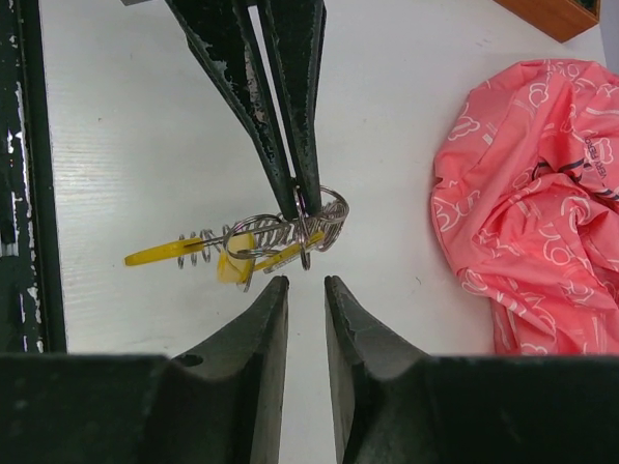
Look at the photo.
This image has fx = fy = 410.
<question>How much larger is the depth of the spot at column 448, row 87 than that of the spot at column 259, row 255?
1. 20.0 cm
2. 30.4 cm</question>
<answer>2.</answer>
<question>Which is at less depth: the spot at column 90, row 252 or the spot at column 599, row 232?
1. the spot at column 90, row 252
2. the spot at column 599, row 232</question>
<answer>1.</answer>
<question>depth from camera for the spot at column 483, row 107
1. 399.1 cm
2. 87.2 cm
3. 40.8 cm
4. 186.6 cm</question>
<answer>3.</answer>
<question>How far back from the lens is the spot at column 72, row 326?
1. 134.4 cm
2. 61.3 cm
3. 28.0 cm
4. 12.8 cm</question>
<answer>3.</answer>
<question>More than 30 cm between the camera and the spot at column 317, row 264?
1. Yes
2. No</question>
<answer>1.</answer>
